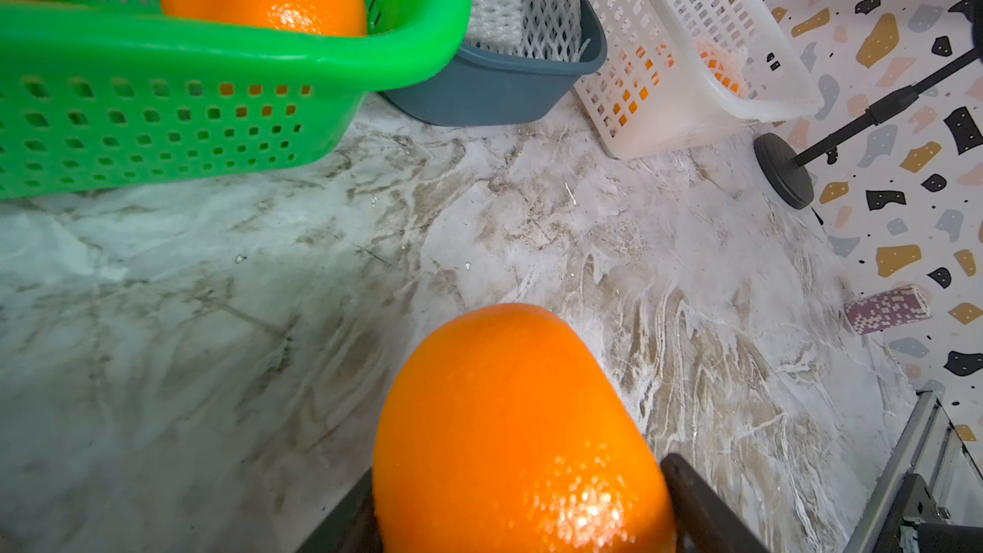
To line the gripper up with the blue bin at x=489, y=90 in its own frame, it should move 2.0 cm to the left and 7.5 cm up.
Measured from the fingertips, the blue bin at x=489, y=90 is 17.9 cm away.
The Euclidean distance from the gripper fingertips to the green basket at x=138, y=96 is 13.8 cm.
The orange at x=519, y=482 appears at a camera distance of 6.6 cm.
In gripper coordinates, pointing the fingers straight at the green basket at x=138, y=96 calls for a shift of 10.2 cm to the left and 8.1 cm up.
